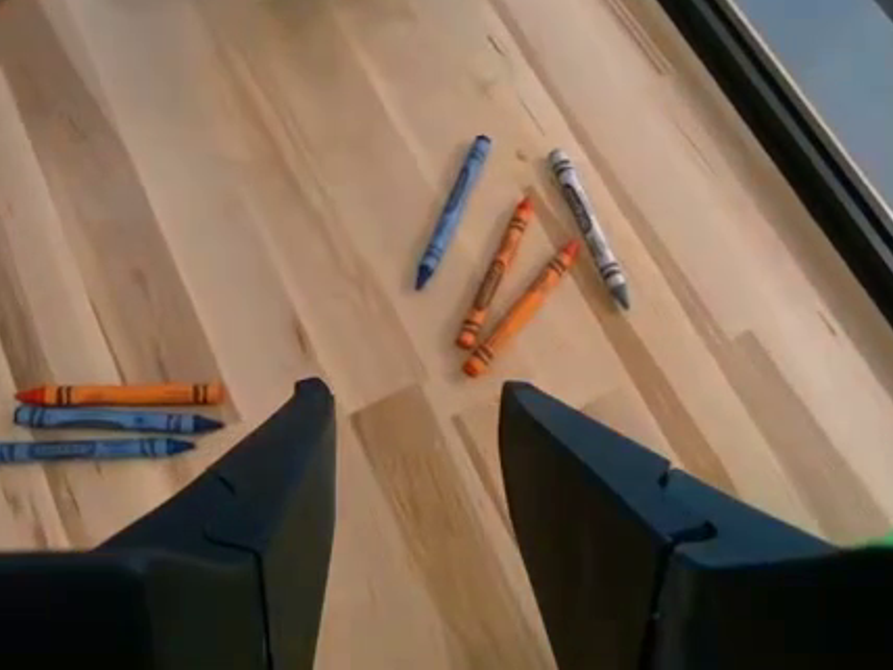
Relative to the blue crayon at x=478, y=155, does the gripper go away from or toward it when sliding slightly left in the camera's view?
Away from.

If the gripper moved right, as seen from its wrist camera, would that carry it toward the blue crayon at x=478, y=155?
Yes.

If the gripper's lateral error is its position minus the orange crayon at x=524, y=307's, with rightward positive in the camera view, is that error negative or positive?
Negative.

